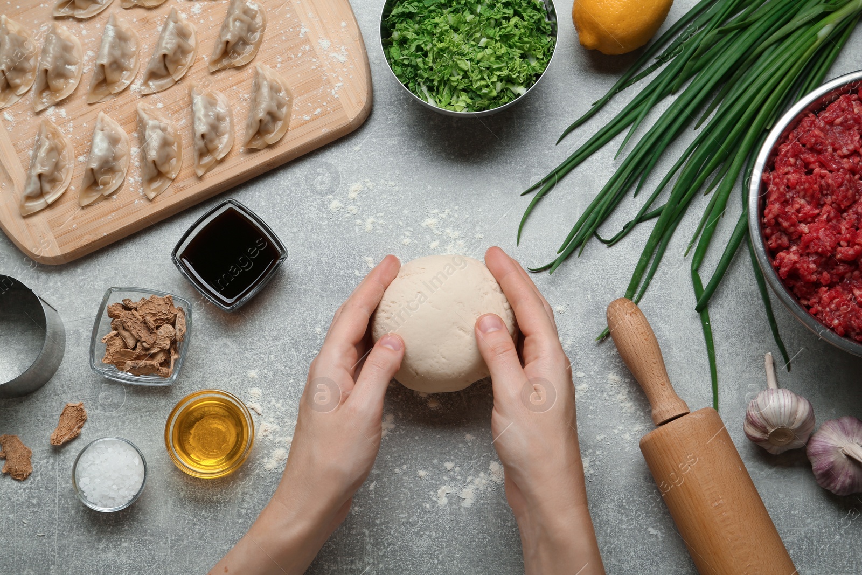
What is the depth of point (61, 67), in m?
0.696
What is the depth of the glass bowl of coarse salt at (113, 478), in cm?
65.5
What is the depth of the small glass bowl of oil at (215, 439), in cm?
66.8
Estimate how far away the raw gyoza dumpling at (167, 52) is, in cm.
69.4
